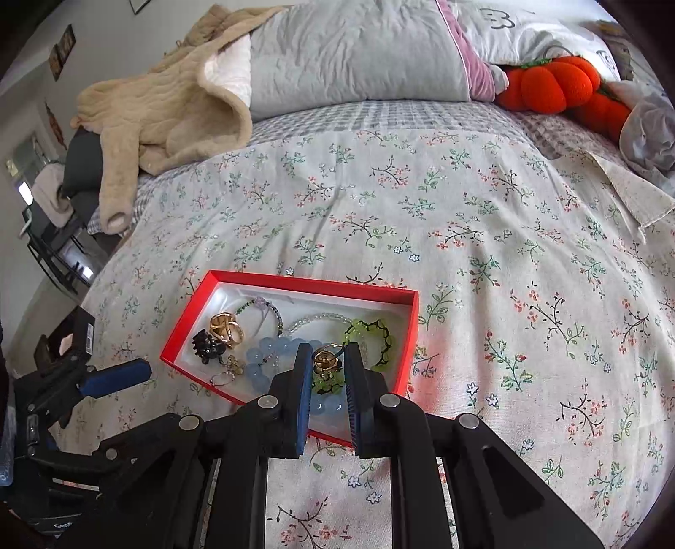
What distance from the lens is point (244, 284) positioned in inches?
8.25

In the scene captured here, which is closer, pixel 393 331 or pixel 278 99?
pixel 393 331

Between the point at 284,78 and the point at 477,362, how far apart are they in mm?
737

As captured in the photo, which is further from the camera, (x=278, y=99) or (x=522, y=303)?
(x=278, y=99)

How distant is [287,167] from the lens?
38.3 centimetres

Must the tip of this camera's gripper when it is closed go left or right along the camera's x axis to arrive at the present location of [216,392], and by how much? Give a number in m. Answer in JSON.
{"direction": "left", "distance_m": 0.073}

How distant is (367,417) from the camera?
73mm

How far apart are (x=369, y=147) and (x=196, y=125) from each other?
0.648 metres

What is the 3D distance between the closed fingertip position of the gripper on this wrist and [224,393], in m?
0.072

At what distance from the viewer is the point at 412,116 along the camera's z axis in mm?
396

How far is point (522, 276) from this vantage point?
18.0cm

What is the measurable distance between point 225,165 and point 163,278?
0.250m

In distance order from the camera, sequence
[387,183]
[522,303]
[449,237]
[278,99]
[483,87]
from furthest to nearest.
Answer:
[278,99], [483,87], [387,183], [449,237], [522,303]

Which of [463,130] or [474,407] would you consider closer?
[474,407]

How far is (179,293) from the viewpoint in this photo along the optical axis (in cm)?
28.6

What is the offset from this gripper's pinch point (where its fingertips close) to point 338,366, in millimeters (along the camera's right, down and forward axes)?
(4, 8, 8)

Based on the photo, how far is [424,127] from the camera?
336 mm

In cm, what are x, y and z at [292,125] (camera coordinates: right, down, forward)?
(-8.2, -35.4, 49.2)

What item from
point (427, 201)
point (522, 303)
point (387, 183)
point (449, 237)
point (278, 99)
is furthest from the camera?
point (278, 99)

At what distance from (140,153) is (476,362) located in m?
1.168

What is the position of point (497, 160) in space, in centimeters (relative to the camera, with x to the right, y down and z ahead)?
(22.9, -17.1, 27.0)

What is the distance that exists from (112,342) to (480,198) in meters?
0.537

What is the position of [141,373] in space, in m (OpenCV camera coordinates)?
(-0.145, 0.068, 0.152)

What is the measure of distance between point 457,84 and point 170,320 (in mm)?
689

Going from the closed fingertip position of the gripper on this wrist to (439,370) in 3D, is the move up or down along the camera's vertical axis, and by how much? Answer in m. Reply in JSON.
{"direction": "down", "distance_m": 0.024}

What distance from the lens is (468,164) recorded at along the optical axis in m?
0.287

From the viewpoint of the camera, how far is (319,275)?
244 millimetres
